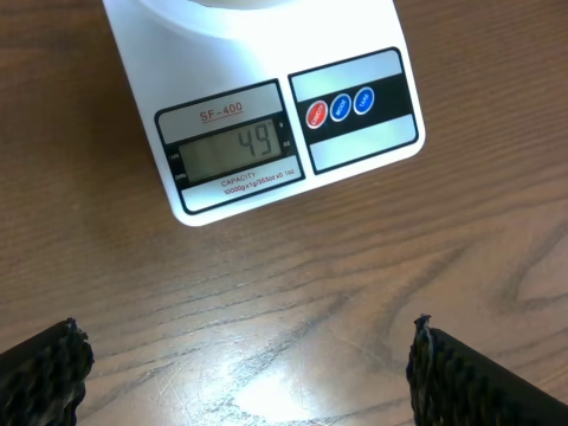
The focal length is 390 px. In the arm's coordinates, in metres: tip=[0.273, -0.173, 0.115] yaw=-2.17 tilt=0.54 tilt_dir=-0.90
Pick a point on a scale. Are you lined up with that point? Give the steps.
Scale: at (275, 86)
Where the gripper would land: (212, 285)
Gap right in the image ≈ 0.029 m
Gap up in the image ≈ 0.106 m
Image right, in the arm's axes = (cos(yaw), sin(yaw)) = (cos(-2.17), sin(-2.17)) = (-0.564, -0.826)
Image up, in the arm's axes = (-sin(yaw), cos(yaw)) = (0.826, -0.564)
Move = gap right × image right + gap up × image up = 0.029 × (-0.564, -0.826) + 0.106 × (0.826, -0.564) = (0.071, -0.084) m
Goal = tip + move = (0.273, -0.173) + (0.071, -0.084) = (0.344, -0.257) m
Distance to move = √(0.071² + (-0.084)²) = 0.110 m
Lined up (within 0.02 m)? 0.110 ≥ 0.02, so no
